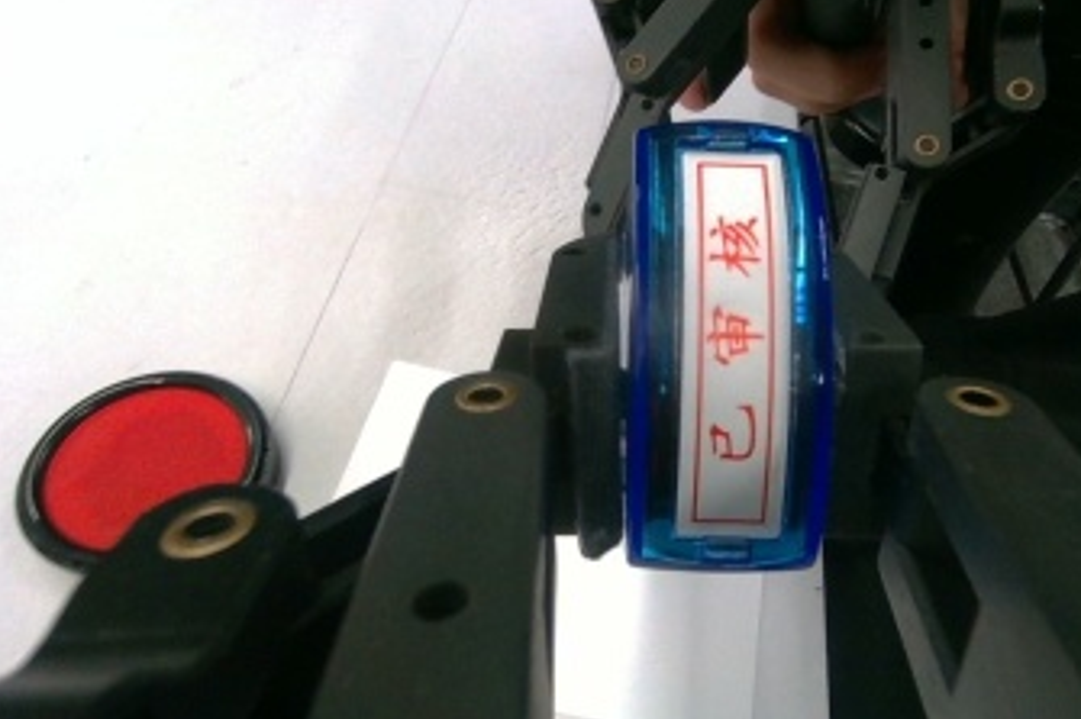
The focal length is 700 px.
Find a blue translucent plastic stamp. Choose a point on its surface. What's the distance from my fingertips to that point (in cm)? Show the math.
Where the fingertips would meet: at (676, 331), depth ≈ 10.8 cm
Blue translucent plastic stamp: at (727, 269), depth ≈ 8.7 cm
Forward = object depth - fingertip depth = 8.7 - 10.8 = -2.1 cm
Right of the fingertips ≈ 0.6 cm
Down from the fingertips ≈ -0.7 cm
Straight-line distance = √(forward² + right² + down²) = √((-2.1)² + 0.6² + (-0.7)²) = 2.3 cm
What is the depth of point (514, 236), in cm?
31.0
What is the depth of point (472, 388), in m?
0.08
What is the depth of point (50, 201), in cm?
27.9
